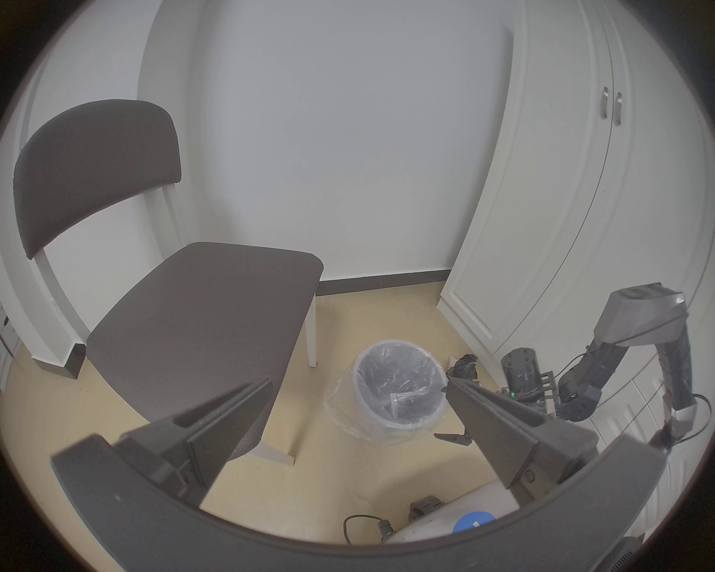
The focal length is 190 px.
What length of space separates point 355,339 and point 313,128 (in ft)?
2.621

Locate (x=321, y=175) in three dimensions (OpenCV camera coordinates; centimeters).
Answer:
(-13.1, -39.7, 62.4)

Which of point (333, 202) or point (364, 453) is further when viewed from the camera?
point (333, 202)

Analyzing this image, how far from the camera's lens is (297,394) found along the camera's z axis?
0.564 m

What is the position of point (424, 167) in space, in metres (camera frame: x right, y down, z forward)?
(0.281, -0.503, 0.708)

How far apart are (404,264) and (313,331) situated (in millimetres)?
667

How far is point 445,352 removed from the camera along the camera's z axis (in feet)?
2.544

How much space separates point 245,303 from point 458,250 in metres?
1.176

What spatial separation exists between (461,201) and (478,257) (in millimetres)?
355

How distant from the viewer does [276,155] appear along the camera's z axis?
0.533 m

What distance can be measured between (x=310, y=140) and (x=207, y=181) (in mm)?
376

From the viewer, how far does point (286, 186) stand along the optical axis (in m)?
0.608

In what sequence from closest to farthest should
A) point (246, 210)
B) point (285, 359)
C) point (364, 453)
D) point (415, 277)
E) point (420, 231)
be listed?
point (285, 359) < point (364, 453) < point (246, 210) < point (420, 231) < point (415, 277)

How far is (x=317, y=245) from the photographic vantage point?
79.5 cm

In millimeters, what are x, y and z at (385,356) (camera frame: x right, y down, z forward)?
(73, 183, 485)

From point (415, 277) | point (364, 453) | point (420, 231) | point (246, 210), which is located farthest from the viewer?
point (415, 277)

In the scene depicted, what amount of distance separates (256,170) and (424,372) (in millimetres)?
817

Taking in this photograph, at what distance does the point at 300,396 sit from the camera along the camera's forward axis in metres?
0.564

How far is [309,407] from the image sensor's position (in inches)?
21.13

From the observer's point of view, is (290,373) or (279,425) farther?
(290,373)

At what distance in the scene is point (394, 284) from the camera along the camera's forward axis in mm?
1096

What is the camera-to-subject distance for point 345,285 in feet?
3.227

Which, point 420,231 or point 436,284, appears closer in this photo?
point 420,231
